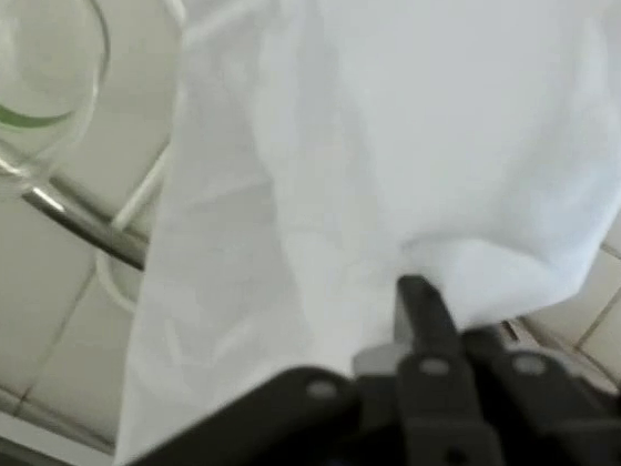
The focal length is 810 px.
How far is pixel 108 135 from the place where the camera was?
376mm

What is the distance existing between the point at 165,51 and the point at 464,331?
0.257m

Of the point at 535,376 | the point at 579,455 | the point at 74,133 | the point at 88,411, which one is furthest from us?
the point at 88,411

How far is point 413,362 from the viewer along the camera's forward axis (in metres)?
0.130

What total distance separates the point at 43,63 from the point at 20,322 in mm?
133

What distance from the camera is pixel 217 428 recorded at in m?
0.110

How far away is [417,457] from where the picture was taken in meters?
0.097

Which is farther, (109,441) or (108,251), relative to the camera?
(109,441)

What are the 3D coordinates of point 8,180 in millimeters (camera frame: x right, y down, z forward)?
(-143, -25, 382)

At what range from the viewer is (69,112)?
1.132 feet

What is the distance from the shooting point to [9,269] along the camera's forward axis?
0.398m

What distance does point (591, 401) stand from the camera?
0.389 feet

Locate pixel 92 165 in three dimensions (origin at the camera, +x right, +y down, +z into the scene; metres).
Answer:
(-0.103, -0.032, 0.380)

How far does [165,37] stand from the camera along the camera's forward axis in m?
0.362

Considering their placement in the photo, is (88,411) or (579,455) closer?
(579,455)

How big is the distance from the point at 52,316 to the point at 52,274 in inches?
0.88

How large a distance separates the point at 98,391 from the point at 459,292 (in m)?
0.303
